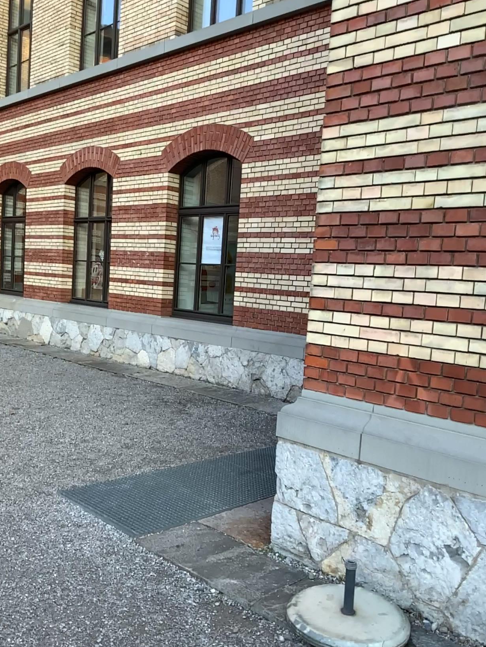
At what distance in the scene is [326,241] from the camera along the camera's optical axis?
3.74 metres

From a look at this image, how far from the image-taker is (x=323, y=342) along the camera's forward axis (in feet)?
12.2

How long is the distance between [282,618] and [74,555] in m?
1.29

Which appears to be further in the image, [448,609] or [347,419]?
[347,419]

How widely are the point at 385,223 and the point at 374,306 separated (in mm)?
455

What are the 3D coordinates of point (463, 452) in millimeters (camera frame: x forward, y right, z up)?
(3047, 1072, -627)

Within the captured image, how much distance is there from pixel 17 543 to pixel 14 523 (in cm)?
31

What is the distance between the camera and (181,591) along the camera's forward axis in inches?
130

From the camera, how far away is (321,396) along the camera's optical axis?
12.2 ft

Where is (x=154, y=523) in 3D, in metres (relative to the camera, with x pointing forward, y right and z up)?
(4.18, -0.59, -1.34)

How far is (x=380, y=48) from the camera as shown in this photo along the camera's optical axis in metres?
3.44

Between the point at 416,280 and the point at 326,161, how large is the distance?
97cm

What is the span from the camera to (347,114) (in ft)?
11.8

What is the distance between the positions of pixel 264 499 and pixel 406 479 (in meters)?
1.77

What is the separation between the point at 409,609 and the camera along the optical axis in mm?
3169

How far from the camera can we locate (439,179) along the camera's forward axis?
3202 millimetres

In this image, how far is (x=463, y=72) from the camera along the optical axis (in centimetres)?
310

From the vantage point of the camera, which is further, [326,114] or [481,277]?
[326,114]

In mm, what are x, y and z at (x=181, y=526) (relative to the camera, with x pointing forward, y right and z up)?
(4141, -409, -1345)

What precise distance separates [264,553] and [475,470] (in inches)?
55.3
